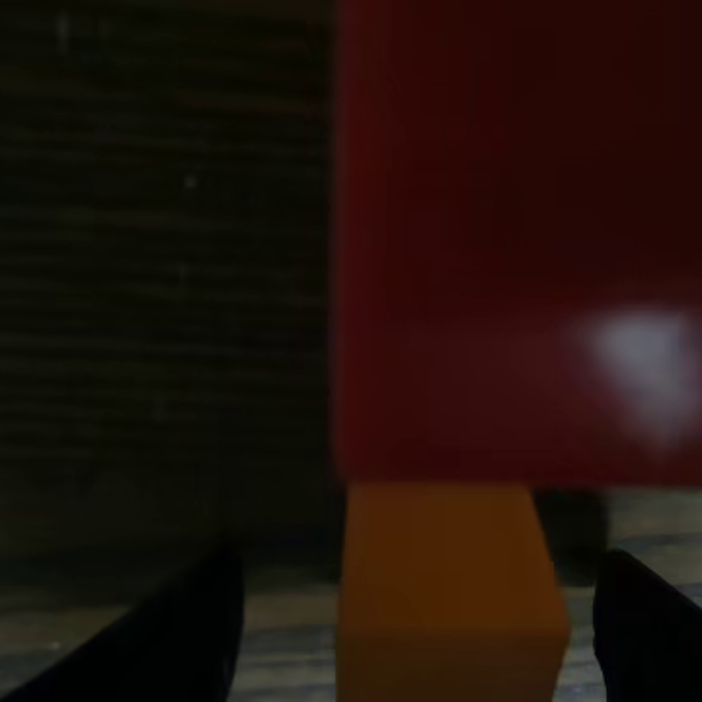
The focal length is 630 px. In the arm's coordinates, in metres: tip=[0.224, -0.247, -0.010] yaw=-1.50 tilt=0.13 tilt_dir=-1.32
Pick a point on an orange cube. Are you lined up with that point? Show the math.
Orange cube: at (449, 597)
Going straight down, the gripper lands at: (416, 574)
Gap right in the picture: about 0.002 m
Gap up in the picture: about 0.020 m, after correcting for the viewing angle (in raw pixels, the point is below the landing spot)
Picture right, in the arm's axes = (cos(yaw), sin(yaw)) = (cos(-1.50), sin(-1.50)) = (0.071, -0.997)
Picture up, in the arm's axes = (-sin(yaw), cos(yaw)) = (0.997, 0.071)
Move = gap right * picture right + gap up * picture up = 0.002 * (0.071, -0.997) + 0.020 * (0.997, 0.071) = (0.020, -0.001) m
Target = tip + move = (0.224, -0.247) + (0.020, -0.001) = (0.244, -0.248) m
Distance to move = sqrt(0.020^2 + (-0.001)^2) = 0.02002 m
Lined up (within 0.02 m)? 0.02002 >= 0.02, so no
